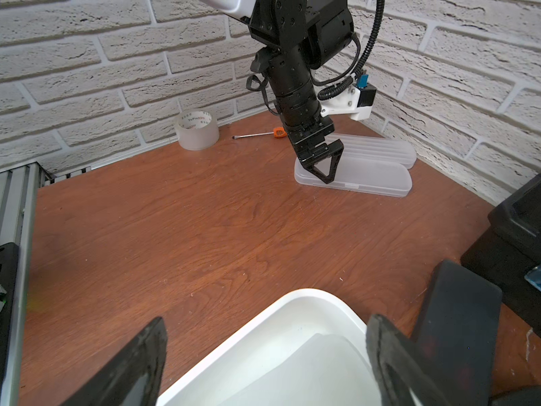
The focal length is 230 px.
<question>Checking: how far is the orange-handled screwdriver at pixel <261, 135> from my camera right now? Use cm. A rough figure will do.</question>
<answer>56 cm.</answer>
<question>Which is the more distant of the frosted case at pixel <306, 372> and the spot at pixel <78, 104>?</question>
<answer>The spot at pixel <78, 104>.</answer>
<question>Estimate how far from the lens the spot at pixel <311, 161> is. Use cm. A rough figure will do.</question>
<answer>36 cm.</answer>
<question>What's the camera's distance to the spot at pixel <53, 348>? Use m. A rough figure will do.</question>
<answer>0.28 m.</answer>
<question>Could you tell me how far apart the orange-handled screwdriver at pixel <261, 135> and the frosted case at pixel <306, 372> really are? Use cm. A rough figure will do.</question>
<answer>46 cm.</answer>
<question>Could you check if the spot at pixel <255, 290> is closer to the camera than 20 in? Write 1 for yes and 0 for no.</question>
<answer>1</answer>
